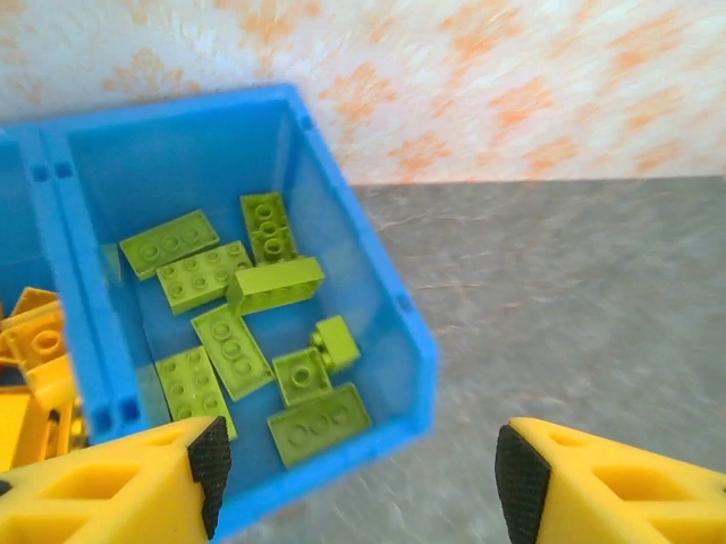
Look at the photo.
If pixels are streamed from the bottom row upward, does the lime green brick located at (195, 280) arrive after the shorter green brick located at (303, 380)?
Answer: yes
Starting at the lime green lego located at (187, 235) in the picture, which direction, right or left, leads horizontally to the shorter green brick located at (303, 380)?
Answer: right
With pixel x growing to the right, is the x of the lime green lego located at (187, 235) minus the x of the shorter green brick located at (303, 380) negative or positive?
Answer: negative
